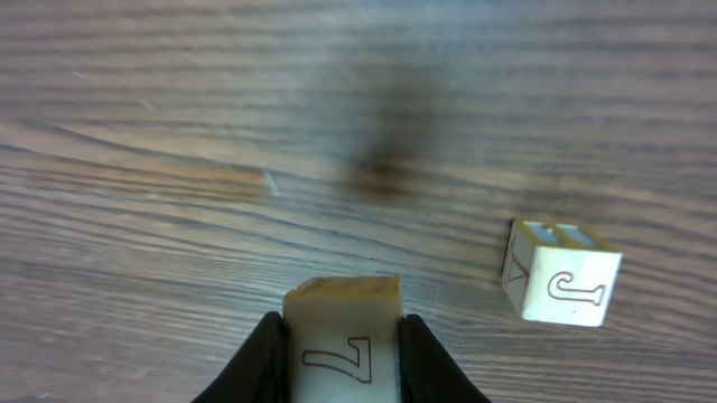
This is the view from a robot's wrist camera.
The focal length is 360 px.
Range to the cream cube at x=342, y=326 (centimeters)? 8.5 centimeters
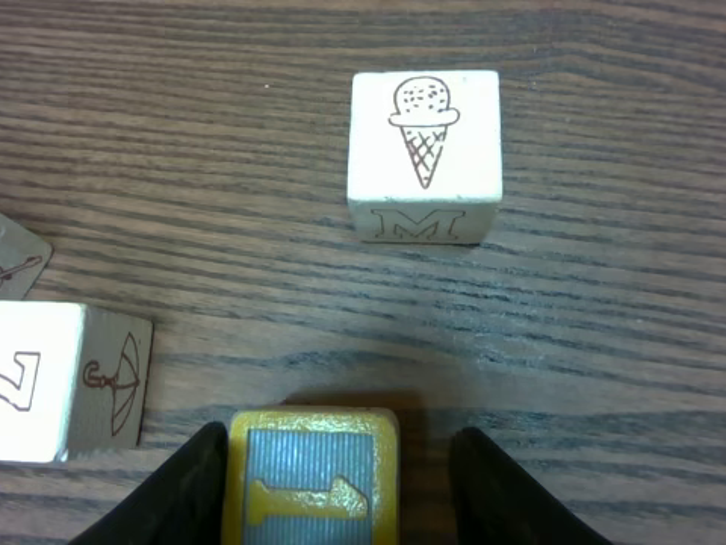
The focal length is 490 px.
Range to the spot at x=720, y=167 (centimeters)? 12.3 centimeters
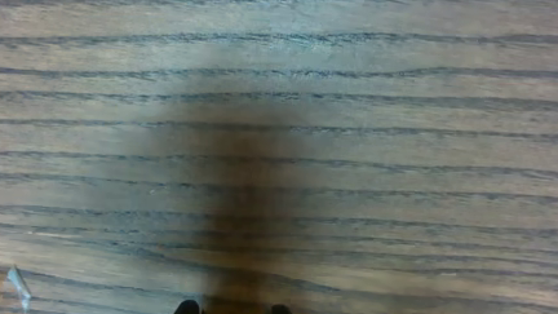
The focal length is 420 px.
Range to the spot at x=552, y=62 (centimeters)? 12.5 centimeters
